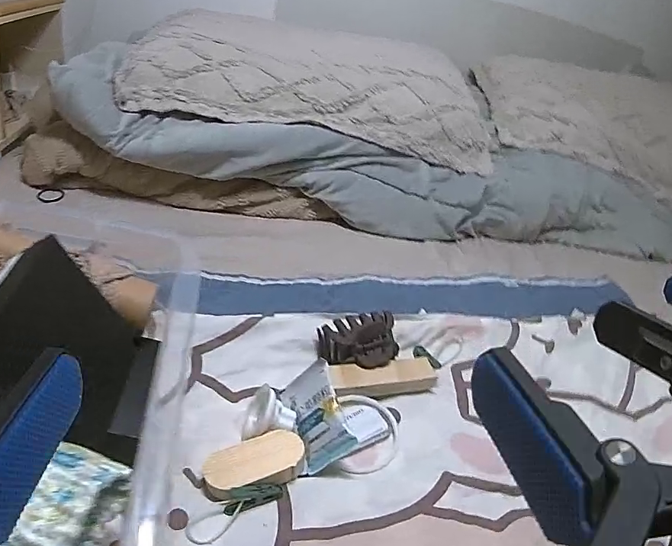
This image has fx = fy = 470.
**What's nearer the camera in this picture, the surface at [371, 443] or the surface at [641, 236]?**
the surface at [371, 443]

**Camera distance of the surface at [622, 182] in metres?**
approx. 0.852 m

**From the camera's point of view, is the surface at [586, 226] or the surface at [515, 537] farther away?**
the surface at [586, 226]

**what depth is the surface at [150, 541] at
Report lengths in metres.**
approx. 0.160 m

**From this vantage point, how far off is the surface at [57, 509] in metres?**
approx. 0.155 m

